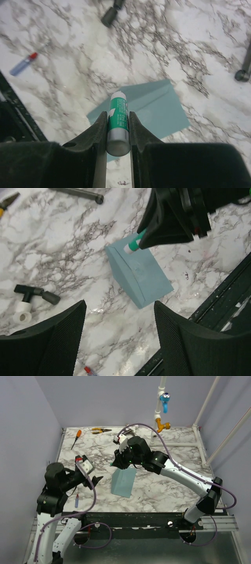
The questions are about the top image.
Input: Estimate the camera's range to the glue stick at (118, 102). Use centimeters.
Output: roughly 15.4 centimeters
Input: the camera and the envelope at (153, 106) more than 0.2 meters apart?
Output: yes
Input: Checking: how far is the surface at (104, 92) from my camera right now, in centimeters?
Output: roughly 38.5 centimeters
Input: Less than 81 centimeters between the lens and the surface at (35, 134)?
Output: yes
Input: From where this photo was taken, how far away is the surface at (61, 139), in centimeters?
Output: roughly 38.3 centimeters
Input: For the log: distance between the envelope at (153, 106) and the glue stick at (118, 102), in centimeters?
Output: roughly 23.1 centimeters
